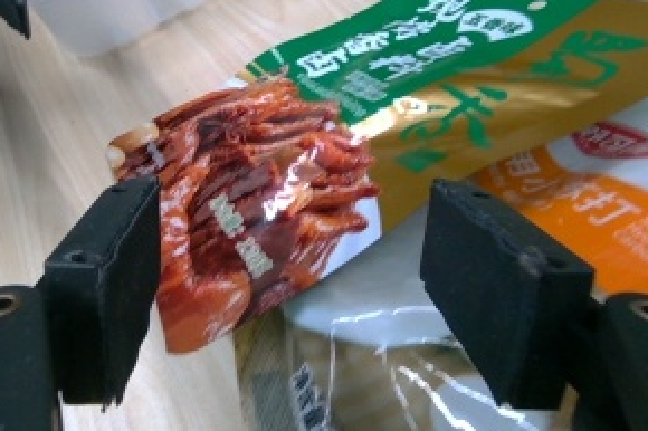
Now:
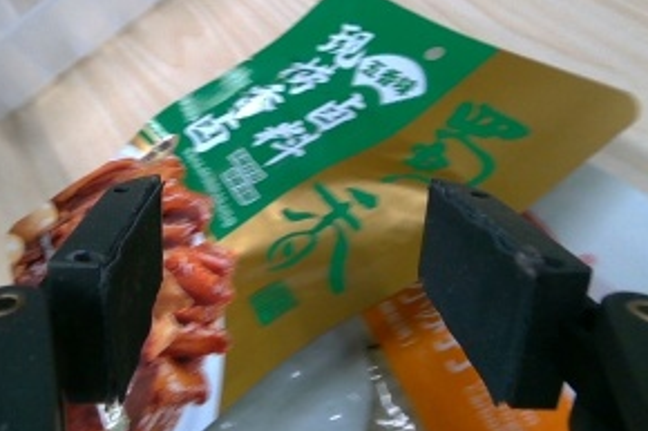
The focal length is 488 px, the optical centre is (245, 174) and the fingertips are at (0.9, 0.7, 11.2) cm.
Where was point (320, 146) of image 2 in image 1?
[436, 67]
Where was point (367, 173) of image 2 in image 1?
[491, 78]
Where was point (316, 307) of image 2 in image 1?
[464, 161]
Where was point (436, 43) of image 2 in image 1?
out of view
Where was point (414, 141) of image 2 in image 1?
[530, 60]
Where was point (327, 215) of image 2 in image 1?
[457, 106]
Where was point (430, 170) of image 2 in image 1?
[550, 76]
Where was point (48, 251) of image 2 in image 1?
[156, 155]
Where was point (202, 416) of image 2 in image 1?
[363, 239]
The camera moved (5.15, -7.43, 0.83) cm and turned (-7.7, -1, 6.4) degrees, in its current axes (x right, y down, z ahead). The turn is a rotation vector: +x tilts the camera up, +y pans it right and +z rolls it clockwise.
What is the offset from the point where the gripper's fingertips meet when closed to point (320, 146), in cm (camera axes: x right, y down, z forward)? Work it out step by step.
Match in image 1: (436, 67)
Lens distortion: small
With the camera's turn undone = (436, 67) rotated by (7.7, 1, -6.4) degrees = (437, -28)
Shift in y = -28 - 146 = -174 px
Pixels from centre = -28 - 174 = -202 px
Depth = (focal length × move down - pixels from centre × move ahead) / shift = (488 × (-7.43) - (-202) × 0.83) / (-174) = (-3625.84 - (-167.66)) / (-174) = -3458.18 / (-174) = 19.9 cm
Right of the camera = (x - centre x) × depth / focal length = (320 - 245) × 19.9 / 488 = 3.1 cm
Down from the camera = (y - centre y) × depth / focal length = (146 - 174) × 19.9 / 488 = -1.1 cm
From the fingertips = (right, down, depth) - fingertips = (3.1, -1.1, 19.9) - (0.9, 0.7, 11.2) = (2.2, -1.8, 8.7) cm
Would the fingertips close on that exact spot? no
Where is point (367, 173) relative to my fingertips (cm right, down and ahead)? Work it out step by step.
Match in image 1: (491, 78)
Lens distortion: small
With the camera's turn undone = (491, 78) rotated by (7.7, 1, -6.4) degrees = (495, -23)
Shift in y = -23 - 173 = -196 px
Pixels from centre = -23 - 174 = -197 px
Depth = (focal length × move down - pixels from centre × move ahead) / shift = (488 × (-7.43) - (-197) × 0.83) / (-196) = (-3625.84 - (-163.51)) / (-196) = -3462.33 / (-196) = 17.7 cm
Right of the camera = (x - centre x) × depth / focal length = (367 - 245) × 17.7 / 488 = 4.4 cm
Down from the camera = (y - centre y) × depth / focal length = (173 - 174) × 17.7 / 488 = 0.0 cm
From the fingertips = (right, down, depth) - fingertips = (4.4, 0.0, 17.7) - (0.9, 0.7, 11.2) = (3.5, -0.7, 6.5) cm
Would the fingertips close on that exact spot? no
